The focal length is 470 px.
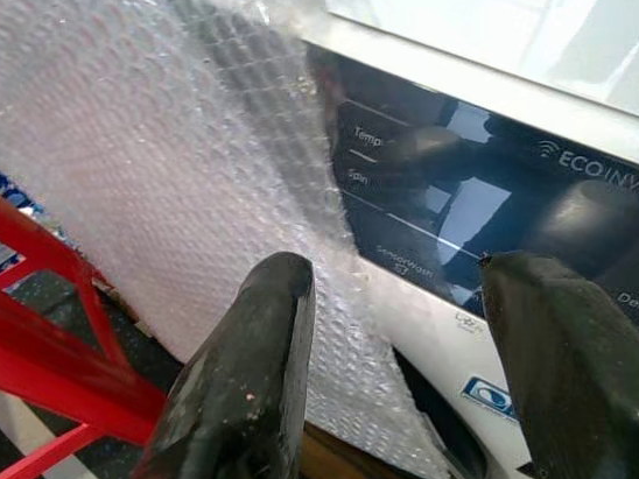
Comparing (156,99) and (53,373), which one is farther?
(53,373)

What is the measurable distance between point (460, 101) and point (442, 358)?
12.7 cm

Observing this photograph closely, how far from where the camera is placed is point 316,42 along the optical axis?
0.156m

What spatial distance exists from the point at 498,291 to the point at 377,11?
0.337 feet

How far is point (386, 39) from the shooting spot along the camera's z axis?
6.13 inches

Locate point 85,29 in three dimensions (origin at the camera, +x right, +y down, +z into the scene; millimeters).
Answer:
(-75, -67, 153)

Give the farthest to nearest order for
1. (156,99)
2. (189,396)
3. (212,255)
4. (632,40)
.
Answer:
(212,255) > (156,99) > (632,40) > (189,396)

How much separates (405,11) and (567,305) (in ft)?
0.372

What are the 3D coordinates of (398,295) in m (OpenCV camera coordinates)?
(0.035, 0.026, 0.214)

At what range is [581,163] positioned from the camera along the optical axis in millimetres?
147

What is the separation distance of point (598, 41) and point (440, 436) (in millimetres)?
209

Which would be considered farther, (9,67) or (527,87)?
(9,67)

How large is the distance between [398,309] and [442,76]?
10.7 centimetres

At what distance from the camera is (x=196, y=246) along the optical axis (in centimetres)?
22.8

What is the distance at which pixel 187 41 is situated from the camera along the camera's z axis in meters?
0.139

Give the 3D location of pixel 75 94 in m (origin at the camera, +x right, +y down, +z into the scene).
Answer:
(-0.097, -0.057, 0.188)

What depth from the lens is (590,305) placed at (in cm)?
7.0

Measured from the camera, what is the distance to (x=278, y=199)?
7.09 inches

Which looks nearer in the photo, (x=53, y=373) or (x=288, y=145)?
(x=288, y=145)

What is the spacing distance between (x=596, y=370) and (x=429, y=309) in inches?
6.17

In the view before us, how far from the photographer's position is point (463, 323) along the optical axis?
213 mm

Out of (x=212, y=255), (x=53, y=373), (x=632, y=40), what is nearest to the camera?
(x=632, y=40)

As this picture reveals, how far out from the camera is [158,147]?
0.184 meters
